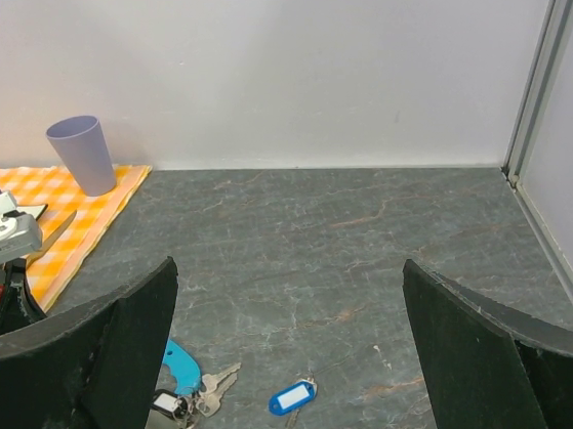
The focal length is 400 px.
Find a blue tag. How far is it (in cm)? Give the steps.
Pixel: (301, 392)
Edges: (270, 410), (313, 386)
Apparent size = √((313 − 270)² + (410 − 386)²) = 49 px
Real size ≈ 4.9 cm
Depth = focal length × real size ÷ apparent size = 400 × 4.9 ÷ 49 = 40.0 cm
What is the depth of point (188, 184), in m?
0.738
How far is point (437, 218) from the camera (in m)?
0.608
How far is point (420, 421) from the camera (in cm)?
37.9
